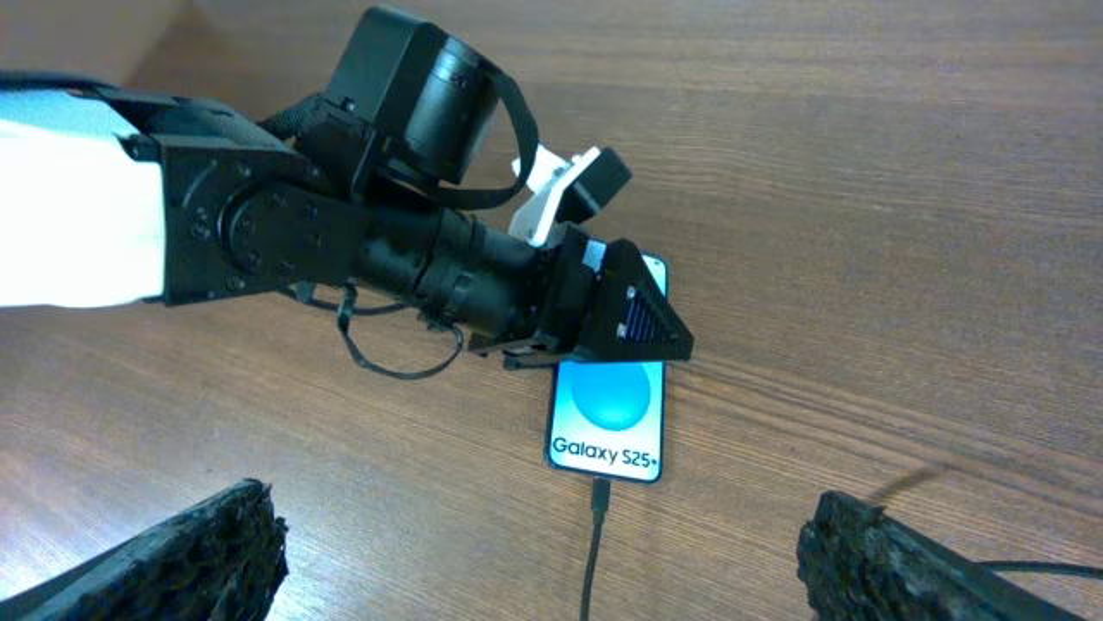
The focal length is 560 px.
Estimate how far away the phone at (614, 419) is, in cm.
36.4
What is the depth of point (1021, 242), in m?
0.355
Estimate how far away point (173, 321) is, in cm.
53.4
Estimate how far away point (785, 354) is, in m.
0.363
